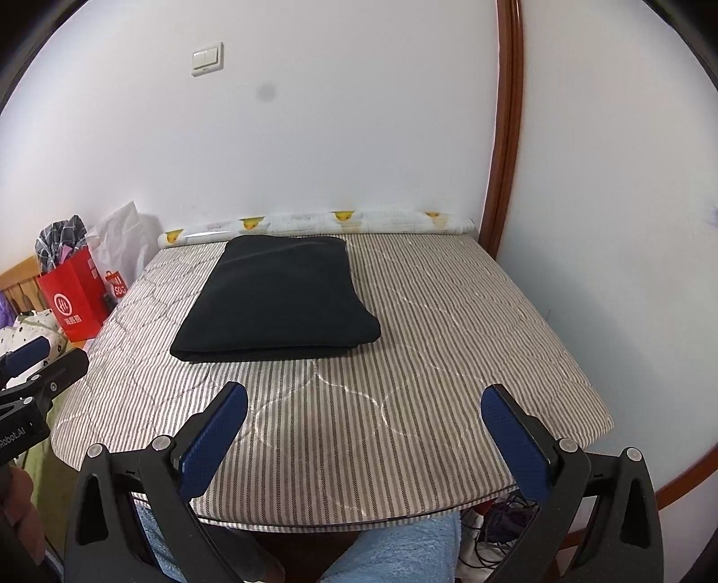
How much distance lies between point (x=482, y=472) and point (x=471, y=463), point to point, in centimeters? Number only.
1.7
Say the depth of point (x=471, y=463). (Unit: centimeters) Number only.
24.8
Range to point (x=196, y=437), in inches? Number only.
2.8
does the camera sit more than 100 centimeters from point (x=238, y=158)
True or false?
False
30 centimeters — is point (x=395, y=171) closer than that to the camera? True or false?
False
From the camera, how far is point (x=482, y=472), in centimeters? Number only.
23.9
